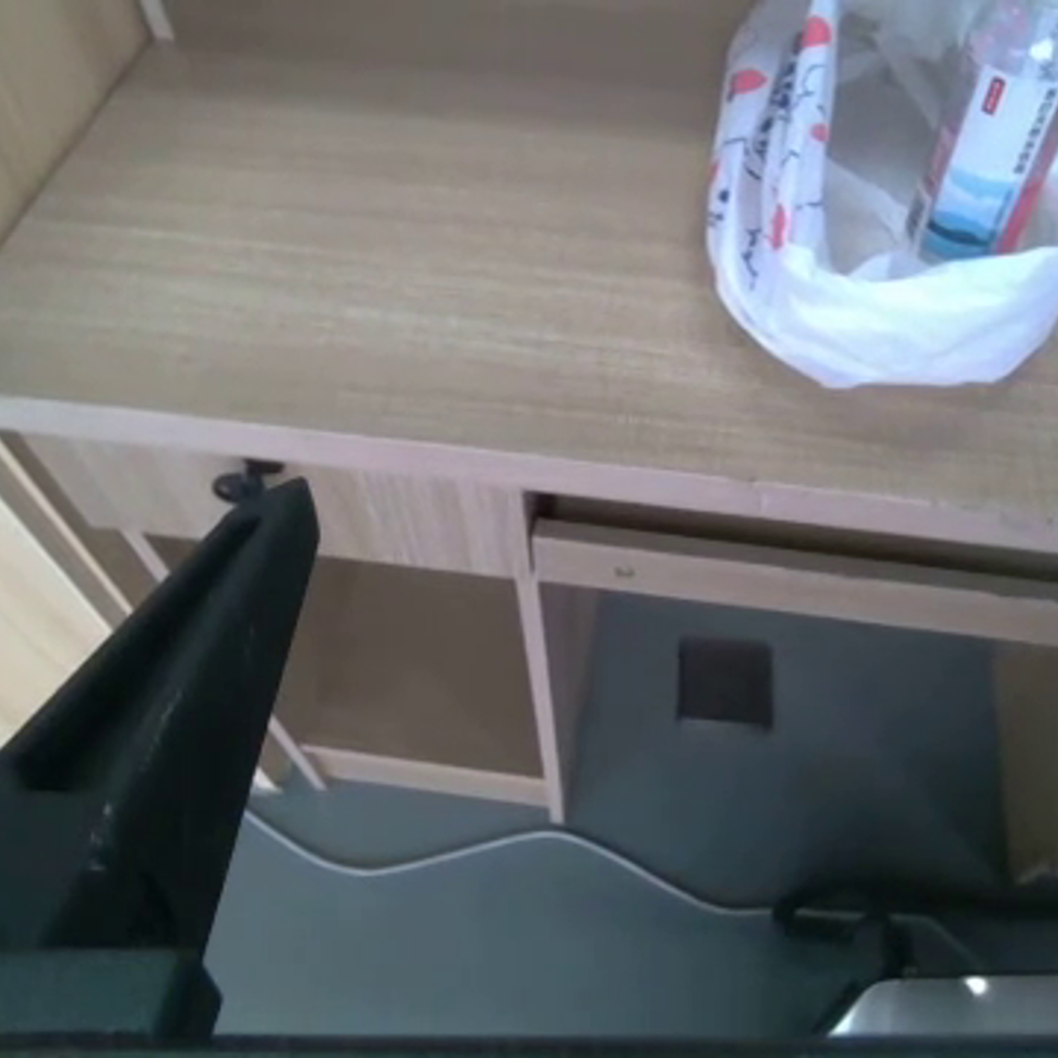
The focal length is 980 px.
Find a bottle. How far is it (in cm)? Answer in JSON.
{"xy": [1030, 48], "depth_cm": 39.7}
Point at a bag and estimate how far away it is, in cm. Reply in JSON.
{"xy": [868, 318], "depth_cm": 43.7}
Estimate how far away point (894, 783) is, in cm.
111.6
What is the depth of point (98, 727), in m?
0.088
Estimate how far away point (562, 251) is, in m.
0.550
